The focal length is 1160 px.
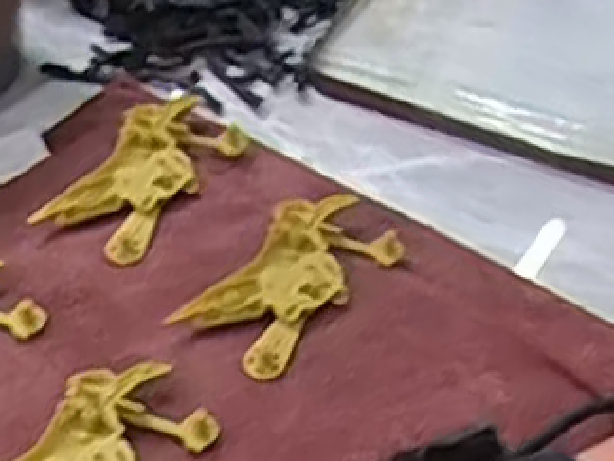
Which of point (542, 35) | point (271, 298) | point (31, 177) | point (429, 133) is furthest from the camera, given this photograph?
point (542, 35)

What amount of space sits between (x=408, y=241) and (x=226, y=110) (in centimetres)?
12.3

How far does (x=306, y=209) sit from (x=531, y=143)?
0.137 meters

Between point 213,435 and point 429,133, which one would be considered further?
point 429,133

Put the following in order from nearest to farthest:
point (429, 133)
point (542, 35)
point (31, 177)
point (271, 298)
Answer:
point (271, 298)
point (31, 177)
point (429, 133)
point (542, 35)

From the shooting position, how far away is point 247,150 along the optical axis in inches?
21.95

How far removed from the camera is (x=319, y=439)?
44.8 centimetres

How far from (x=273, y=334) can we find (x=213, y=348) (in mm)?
25

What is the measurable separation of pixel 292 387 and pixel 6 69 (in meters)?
0.239

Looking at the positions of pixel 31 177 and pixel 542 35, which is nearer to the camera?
pixel 31 177

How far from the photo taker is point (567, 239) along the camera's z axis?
1.802ft

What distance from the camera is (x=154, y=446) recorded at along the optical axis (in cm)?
43.3

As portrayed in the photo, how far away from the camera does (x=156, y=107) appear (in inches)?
22.20

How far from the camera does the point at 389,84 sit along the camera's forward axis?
609mm

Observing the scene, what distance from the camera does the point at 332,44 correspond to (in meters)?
0.636

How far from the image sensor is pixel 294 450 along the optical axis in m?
0.443

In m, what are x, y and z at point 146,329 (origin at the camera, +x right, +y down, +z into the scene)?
(-0.066, 0.041, 0.477)

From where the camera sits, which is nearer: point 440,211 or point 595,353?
point 595,353

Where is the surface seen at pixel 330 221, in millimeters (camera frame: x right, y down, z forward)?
(11, -4, 525)

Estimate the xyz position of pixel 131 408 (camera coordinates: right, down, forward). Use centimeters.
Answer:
(-6.6, 6.7, 43.6)

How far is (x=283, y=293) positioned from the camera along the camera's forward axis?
19.12 inches

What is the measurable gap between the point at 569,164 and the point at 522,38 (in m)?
0.106

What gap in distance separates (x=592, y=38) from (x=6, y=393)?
395mm
